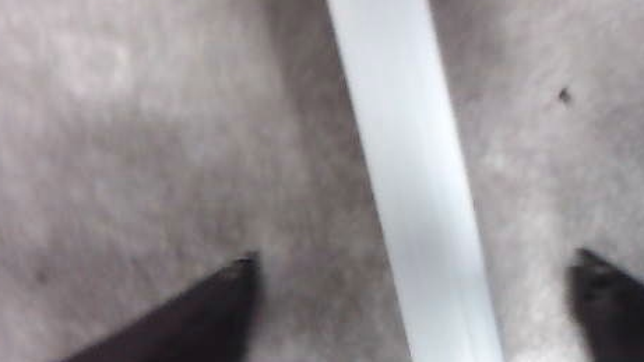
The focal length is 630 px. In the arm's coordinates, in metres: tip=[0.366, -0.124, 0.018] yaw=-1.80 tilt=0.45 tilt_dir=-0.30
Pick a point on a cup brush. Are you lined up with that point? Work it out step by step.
Cup brush: pixel (393, 132)
Spot straight below the gripper: (415, 273)
Offset right in the image ≈ -0.005 m
Offset up in the image ≈ 0.029 m
Image right, in the arm's axes = (cos(yaw), sin(yaw)) = (cos(-1.80), sin(-1.80)) = (-0.227, -0.974)
Image up, in the arm's axes = (-sin(yaw), cos(yaw)) = (0.974, -0.227)
Move = offset right × image right + offset up × image up = -0.005 × (-0.227, -0.974) + 0.029 × (0.974, -0.227) = (0.029, -0.002) m
New position = tip + move = (0.366, -0.124) + (0.029, -0.002) = (0.395, -0.126) m
Distance to move = √(0.029² + (-0.002)²) = 0.029 m
Lined up (within 0.02 m)? 0.029 ≥ 0.02, so no
